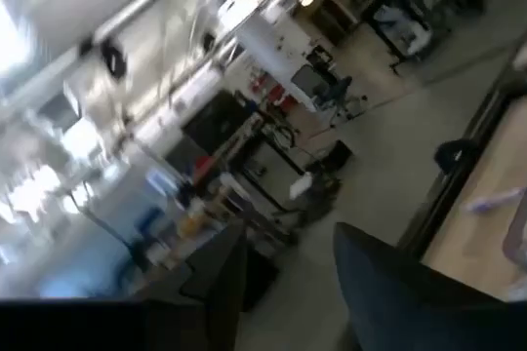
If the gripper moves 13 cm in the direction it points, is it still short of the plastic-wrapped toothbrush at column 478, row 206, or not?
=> yes
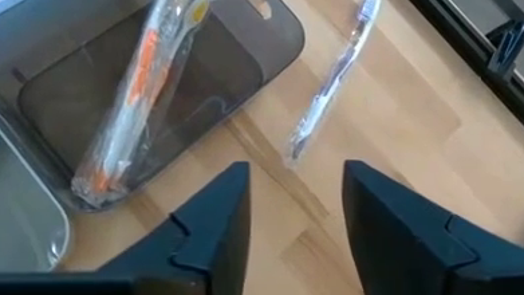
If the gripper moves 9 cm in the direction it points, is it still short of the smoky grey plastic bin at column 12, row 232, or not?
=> yes
